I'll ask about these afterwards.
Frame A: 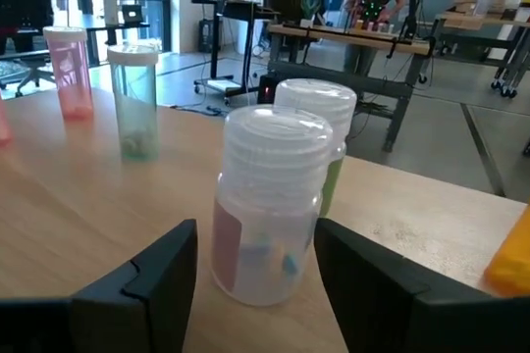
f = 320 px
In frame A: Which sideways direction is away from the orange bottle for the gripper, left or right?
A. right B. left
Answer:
B
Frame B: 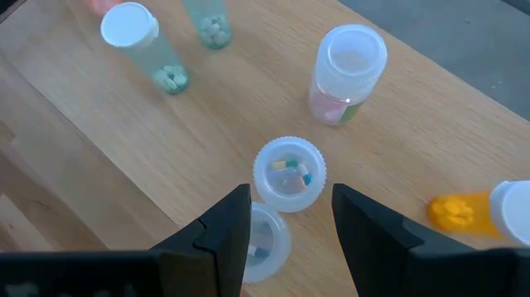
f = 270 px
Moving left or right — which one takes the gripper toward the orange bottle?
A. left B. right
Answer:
B
